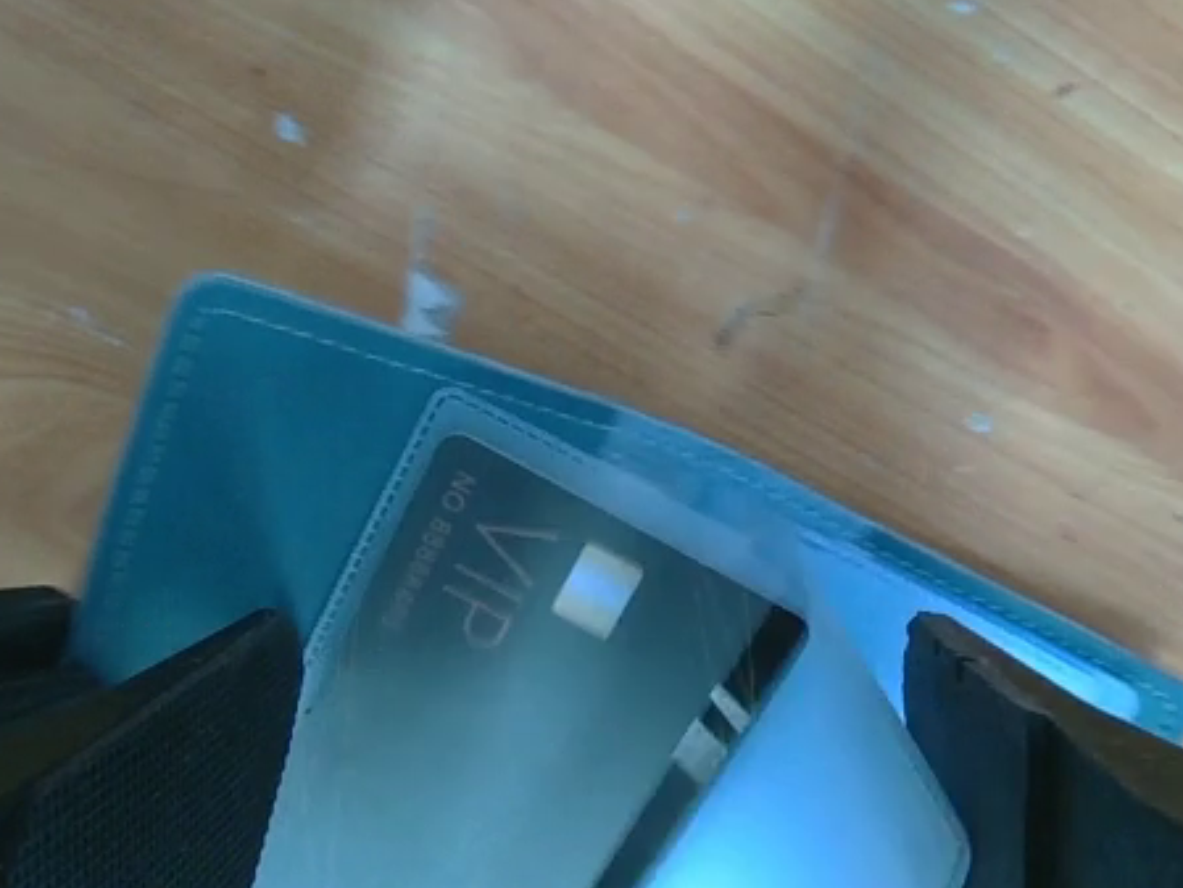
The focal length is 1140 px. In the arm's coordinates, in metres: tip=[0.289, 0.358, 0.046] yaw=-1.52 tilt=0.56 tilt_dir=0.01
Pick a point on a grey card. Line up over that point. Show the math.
Grey card: pixel (554, 739)
Going straight down, the gripper lands at: (599, 643)
Error right in the image ≈ -0.005 m
Error up in the image ≈ -0.006 m
Image right, in the arm's axes = (cos(yaw), sin(yaw)) = (cos(-1.52), sin(-1.52)) = (0.051, -0.999)
Image up, in the arm's axes = (-sin(yaw), cos(yaw)) = (0.999, 0.051)
Move = error right × image right + error up × image up = -0.005 × (0.051, -0.999) + (-0.006) × (0.999, 0.051) = (-0.006, 0.005) m
Target = tip + move = (0.289, 0.358) + (-0.006, 0.005) = (0.283, 0.363) m
Distance to move = √((-0.006)² + 0.005²) = 0.008 m
Already lined up (within 0.02 m)? 0.008 < 0.02, so yes
